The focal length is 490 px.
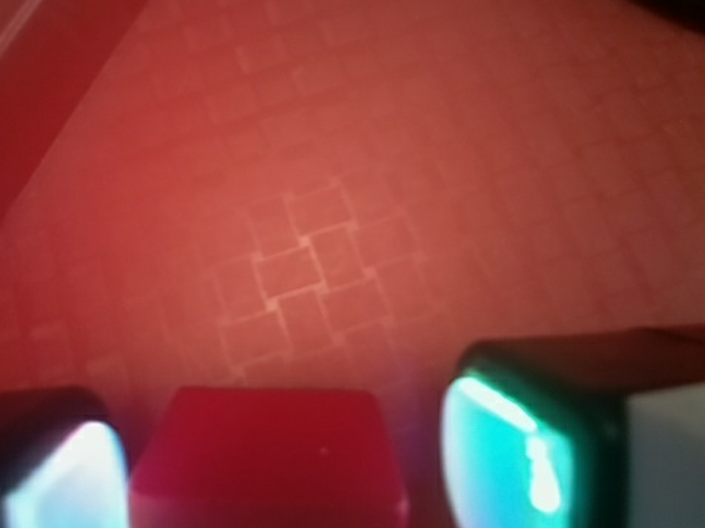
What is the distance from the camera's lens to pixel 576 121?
90 millimetres

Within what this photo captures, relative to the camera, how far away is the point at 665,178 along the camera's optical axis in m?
0.089

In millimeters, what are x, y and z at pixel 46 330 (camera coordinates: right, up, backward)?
(-51, -11, -74)

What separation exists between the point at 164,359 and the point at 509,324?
56 millimetres

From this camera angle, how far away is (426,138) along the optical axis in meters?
0.087

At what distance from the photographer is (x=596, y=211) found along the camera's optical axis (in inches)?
3.42

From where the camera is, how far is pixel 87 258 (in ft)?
0.254

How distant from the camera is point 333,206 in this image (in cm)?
8.3

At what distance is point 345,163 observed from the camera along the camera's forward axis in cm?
8.5

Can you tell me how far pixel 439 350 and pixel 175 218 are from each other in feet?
0.160

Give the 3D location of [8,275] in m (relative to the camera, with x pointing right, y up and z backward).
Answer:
(-0.059, -0.002, -0.076)

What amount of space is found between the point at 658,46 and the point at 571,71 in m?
0.020

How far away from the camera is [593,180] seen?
88 mm

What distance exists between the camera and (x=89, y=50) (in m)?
0.082

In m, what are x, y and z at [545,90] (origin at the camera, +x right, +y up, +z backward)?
(0.035, 0.032, -0.091)

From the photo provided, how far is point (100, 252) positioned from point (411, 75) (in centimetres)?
6.4

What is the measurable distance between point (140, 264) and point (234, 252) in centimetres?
1.6
